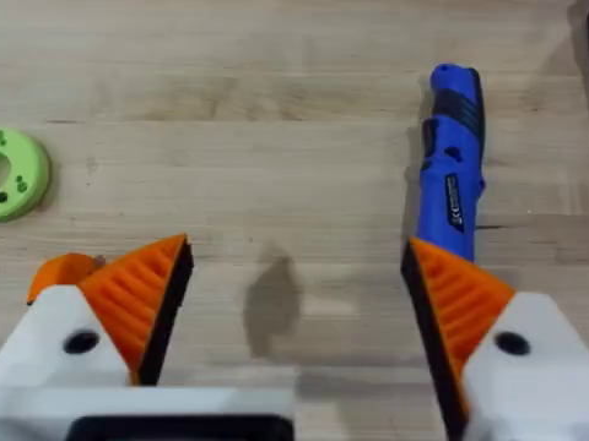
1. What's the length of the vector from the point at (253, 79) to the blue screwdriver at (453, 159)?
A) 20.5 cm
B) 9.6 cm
A)
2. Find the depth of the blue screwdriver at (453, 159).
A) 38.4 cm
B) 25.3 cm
A)
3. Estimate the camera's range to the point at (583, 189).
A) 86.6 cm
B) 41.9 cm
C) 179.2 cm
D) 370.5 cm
B)
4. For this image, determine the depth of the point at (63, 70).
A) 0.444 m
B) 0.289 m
A)
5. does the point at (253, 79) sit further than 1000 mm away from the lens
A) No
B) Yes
A)
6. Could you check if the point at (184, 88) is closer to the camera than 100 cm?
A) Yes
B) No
A)
